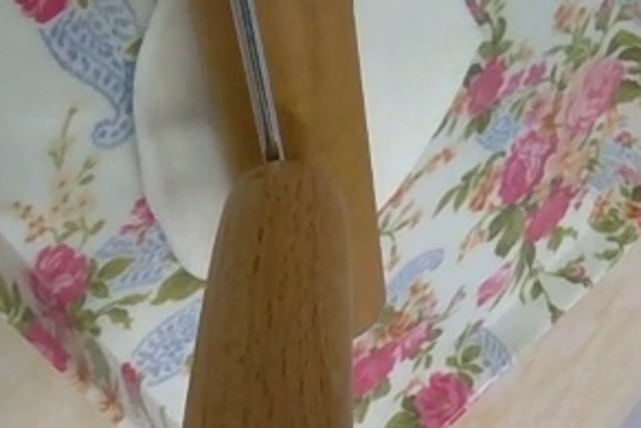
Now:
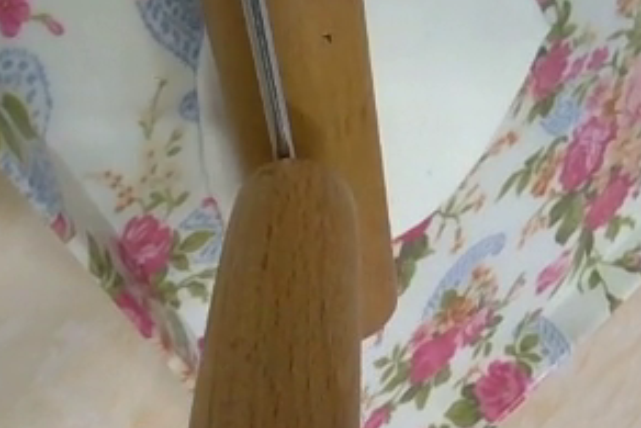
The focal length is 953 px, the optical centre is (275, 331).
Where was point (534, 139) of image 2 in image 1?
[471, 155]
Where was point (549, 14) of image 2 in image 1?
[484, 31]
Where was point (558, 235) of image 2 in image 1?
[498, 248]
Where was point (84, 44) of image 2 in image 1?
out of view
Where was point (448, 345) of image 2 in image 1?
[387, 360]
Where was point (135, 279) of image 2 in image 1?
[48, 310]
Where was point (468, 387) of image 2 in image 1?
[409, 399]
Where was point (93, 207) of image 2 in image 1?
[0, 239]
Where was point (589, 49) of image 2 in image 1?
[526, 65]
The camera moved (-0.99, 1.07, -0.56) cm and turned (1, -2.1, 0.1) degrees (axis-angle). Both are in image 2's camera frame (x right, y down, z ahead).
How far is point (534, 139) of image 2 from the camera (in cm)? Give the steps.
Match in image 1: (471, 155)
Lens distortion: small
Without the rotation = (471, 155) rotated by (-1, 2.1, -0.1) degrees = (507, 170)
Disparity in y = 170 - 139 = 31 px
Pixels from centre = 170 - 331 = -161 px
Depth = (focal length * move down - pixels from centre * move ahead) / disparity = (953 * 1.07 - (-161) * (-0.56)) / 31 = (1019.71 - 90.16) / 31 = 929.55 / 31 = 30.0 cm
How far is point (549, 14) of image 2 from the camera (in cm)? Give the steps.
Match in image 1: (484, 31)
Lens distortion: small
Without the rotation = (484, 31) rotated by (-1, 2.1, -0.1) degrees = (519, 46)
Disparity in y = 46 - 14 = 32 px
Pixels from centre = 46 - 331 = -285 px
Depth = (focal length * move down - pixels from centre * move ahead) / disparity = (953 * 1.07 - (-285) * (-0.56)) / 32 = (1019.71 - 159.6) / 32 = 860.11 / 32 = 26.9 cm
